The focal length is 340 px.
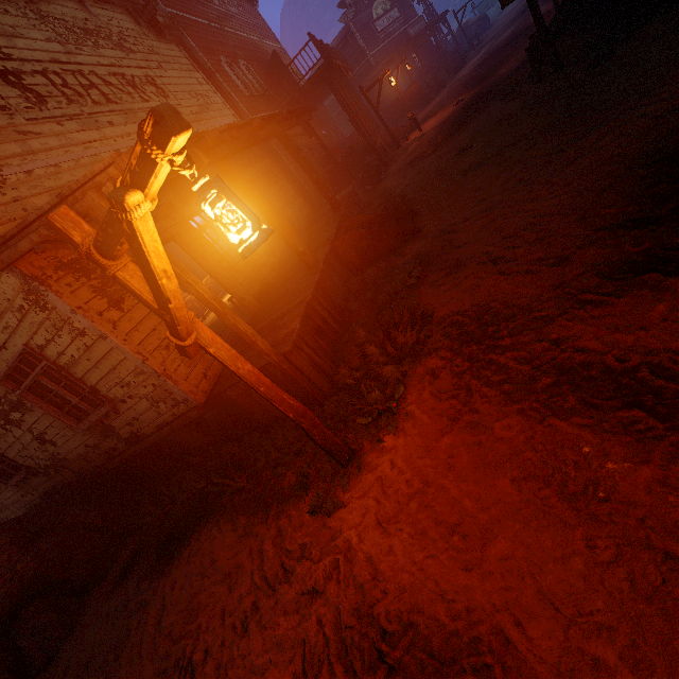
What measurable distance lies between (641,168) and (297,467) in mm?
5468

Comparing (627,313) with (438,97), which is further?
(438,97)

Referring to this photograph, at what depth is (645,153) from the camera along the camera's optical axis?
413 centimetres

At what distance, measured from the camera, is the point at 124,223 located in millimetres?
1889

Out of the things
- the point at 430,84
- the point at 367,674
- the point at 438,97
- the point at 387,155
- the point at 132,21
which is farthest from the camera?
the point at 430,84

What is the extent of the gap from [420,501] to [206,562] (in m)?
3.05

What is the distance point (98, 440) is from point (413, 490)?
20.7ft

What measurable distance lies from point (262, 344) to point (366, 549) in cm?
257

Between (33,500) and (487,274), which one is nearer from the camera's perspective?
(487,274)

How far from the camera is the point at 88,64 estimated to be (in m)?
7.04

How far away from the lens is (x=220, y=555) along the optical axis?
411 centimetres

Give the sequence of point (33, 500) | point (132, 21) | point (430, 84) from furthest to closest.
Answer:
point (430, 84), point (132, 21), point (33, 500)

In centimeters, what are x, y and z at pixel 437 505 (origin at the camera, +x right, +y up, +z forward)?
(79, -134, 274)

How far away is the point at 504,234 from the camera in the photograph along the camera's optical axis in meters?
4.96

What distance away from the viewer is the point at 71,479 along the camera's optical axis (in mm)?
7570

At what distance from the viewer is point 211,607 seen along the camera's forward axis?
11.9ft

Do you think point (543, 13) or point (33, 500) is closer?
point (33, 500)

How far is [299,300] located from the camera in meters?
5.86

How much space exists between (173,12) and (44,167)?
1117cm

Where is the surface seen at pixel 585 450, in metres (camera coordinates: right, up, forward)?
(1.68, -0.76, 2.32)

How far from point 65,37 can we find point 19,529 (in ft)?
30.9

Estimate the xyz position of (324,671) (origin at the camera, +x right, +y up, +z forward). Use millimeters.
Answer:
(-110, -2375, 2432)

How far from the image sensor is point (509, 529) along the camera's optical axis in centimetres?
228
